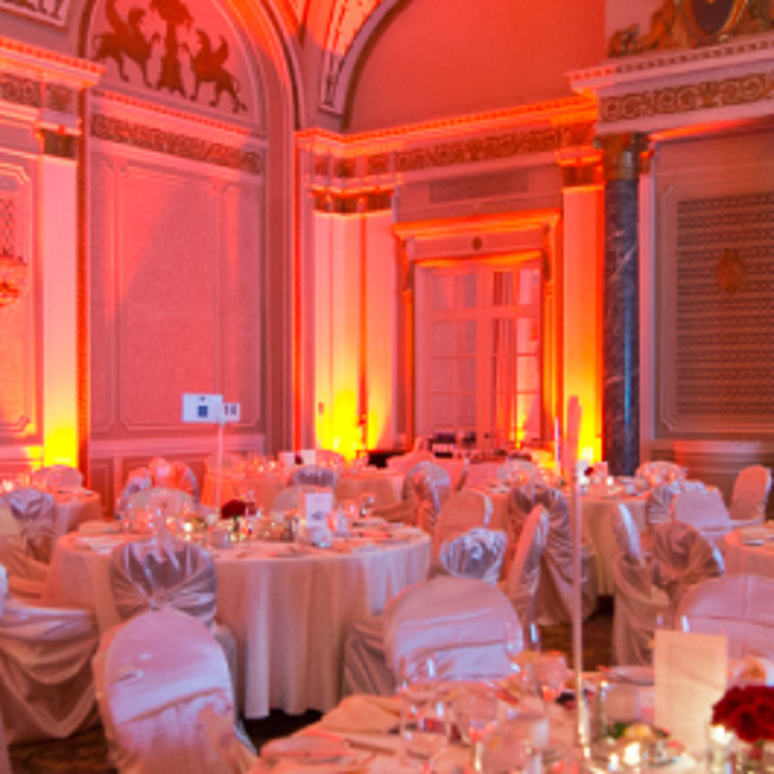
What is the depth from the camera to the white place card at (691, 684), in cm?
201.2
